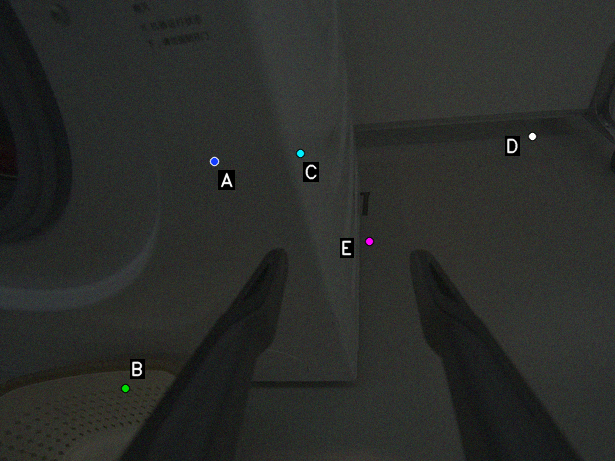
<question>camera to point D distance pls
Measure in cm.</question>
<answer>77.4</answer>
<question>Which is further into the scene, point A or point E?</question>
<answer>point E</answer>
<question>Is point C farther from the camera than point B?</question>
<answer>no</answer>
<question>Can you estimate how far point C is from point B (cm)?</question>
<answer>35.7</answer>
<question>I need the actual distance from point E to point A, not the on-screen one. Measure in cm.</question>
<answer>47.2</answer>
